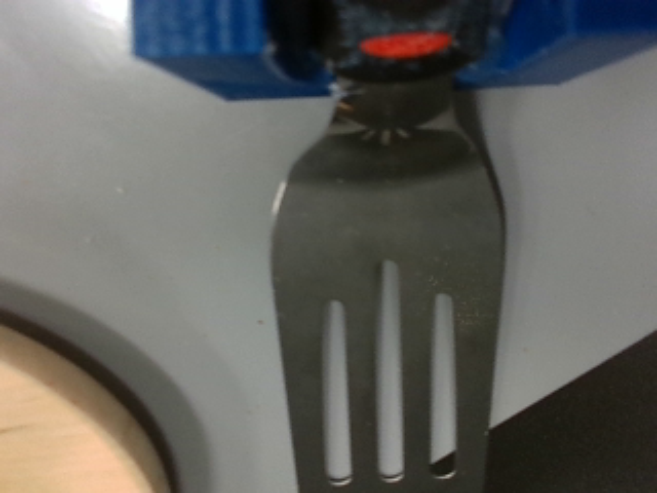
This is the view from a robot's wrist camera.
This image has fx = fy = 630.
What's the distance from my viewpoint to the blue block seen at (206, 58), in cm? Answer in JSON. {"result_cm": 5.9}
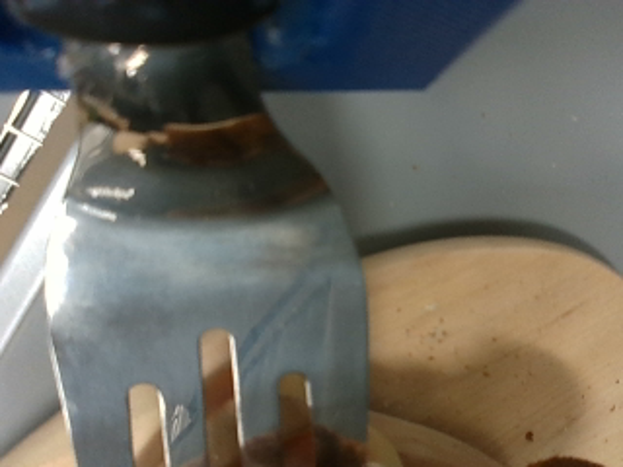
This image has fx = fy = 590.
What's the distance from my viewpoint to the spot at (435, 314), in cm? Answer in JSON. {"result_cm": 13.2}
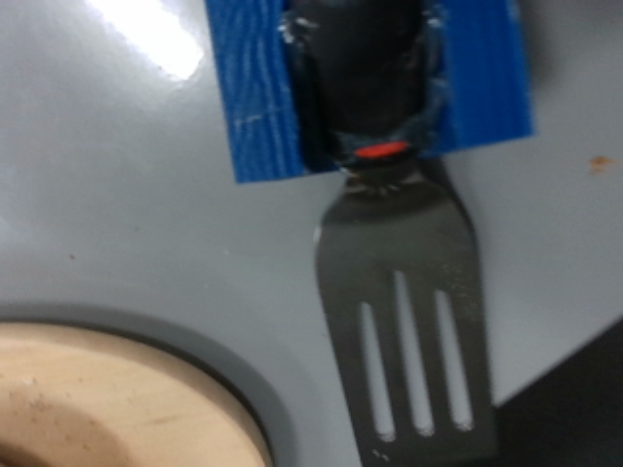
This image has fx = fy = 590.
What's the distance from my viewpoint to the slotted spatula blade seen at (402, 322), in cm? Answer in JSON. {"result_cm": 16.7}
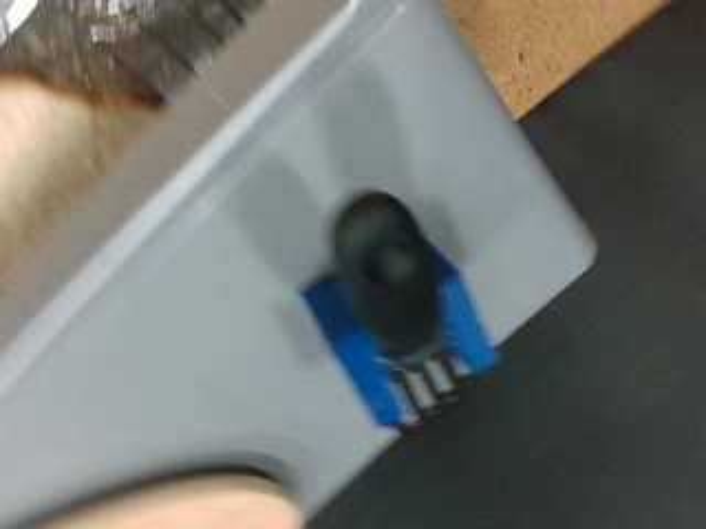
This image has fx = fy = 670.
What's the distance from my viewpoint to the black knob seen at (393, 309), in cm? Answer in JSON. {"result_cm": 17.5}
